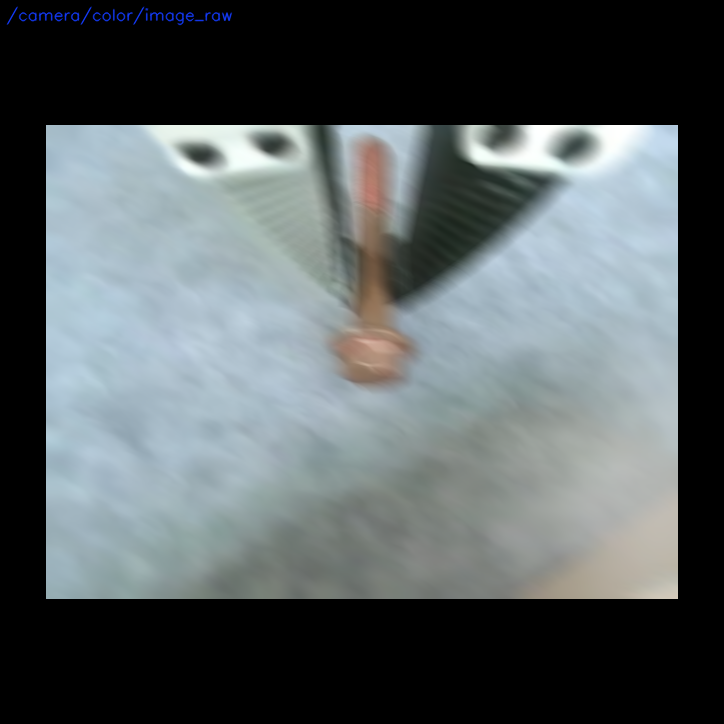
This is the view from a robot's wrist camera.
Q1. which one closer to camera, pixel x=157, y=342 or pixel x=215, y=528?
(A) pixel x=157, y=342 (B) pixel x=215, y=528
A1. B

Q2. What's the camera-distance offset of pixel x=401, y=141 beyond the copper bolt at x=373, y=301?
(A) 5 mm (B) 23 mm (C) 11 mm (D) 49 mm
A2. D

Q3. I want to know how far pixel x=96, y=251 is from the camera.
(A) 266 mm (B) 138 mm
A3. B

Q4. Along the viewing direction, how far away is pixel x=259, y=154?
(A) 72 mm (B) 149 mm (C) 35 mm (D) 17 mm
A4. A

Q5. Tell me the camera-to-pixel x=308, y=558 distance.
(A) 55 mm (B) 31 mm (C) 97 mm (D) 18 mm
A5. C

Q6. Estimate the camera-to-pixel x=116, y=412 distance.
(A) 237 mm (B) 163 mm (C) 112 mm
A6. C

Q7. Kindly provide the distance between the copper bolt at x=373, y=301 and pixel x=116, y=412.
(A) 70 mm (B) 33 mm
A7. A

